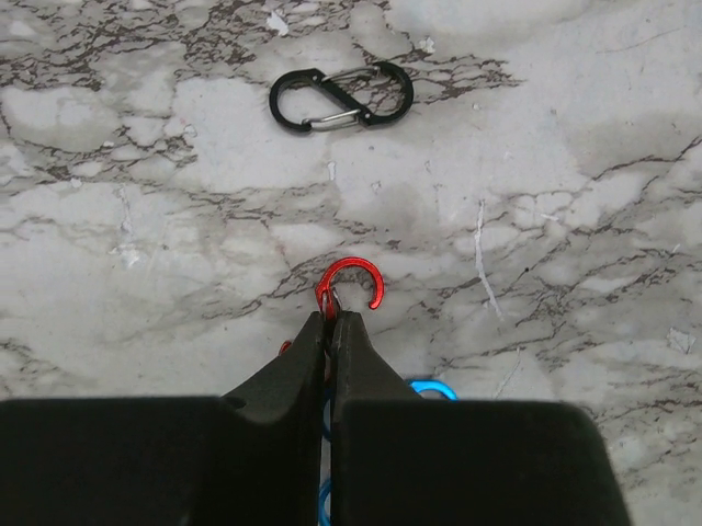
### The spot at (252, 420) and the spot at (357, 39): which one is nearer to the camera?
That's the spot at (252, 420).

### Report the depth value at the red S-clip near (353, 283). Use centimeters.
I'd estimate 15.5cm.

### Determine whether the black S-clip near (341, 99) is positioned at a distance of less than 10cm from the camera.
no

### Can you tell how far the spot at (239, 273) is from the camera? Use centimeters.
That's 15.3cm.

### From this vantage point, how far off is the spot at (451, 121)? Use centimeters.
That's 15.9cm.

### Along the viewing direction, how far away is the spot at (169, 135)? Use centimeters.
15.2cm from the camera.

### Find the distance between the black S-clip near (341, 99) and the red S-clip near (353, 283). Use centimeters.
About 6.6cm apart.

